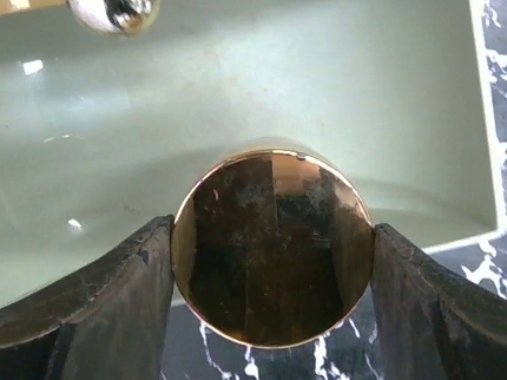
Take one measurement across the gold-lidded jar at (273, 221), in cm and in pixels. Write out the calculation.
Physical size ≈ 5.1 cm
Edge pixels: (268, 347), (276, 149)
Size in pixels = sqrt((276 - 268)^2 + (347 - 149)^2) = 198 px
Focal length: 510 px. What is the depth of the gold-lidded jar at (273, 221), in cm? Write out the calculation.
Depth = focal length * physical size / size in pixels = 510 * 5.1 / 198 = 13.1 cm
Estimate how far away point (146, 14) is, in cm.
12.4
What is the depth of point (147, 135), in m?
0.261
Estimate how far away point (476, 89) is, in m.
0.178
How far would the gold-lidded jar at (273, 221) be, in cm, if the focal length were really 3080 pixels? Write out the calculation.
Depth = focal length * physical size / size in pixels = 3080 * 5.1 / 198 = 79.3 cm
